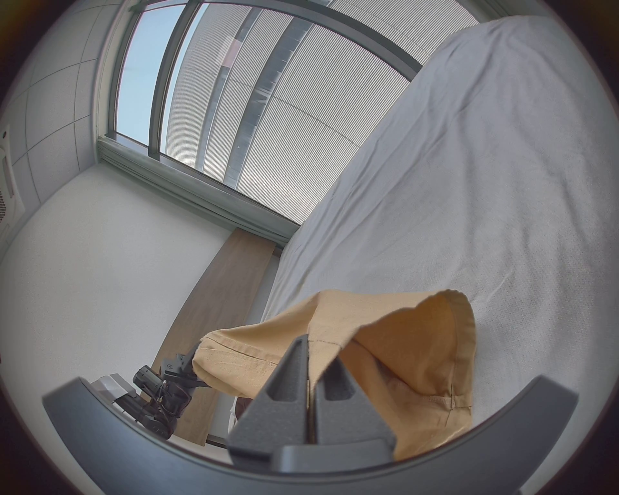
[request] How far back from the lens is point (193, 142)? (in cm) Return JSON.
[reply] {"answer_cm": 106}
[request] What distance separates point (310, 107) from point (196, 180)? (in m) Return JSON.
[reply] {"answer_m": 1.02}
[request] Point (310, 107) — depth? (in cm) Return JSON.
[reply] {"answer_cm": 86}
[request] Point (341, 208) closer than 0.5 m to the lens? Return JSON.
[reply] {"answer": false}
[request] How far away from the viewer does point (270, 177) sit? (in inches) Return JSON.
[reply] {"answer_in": 48}
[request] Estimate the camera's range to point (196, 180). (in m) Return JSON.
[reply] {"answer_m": 1.14}
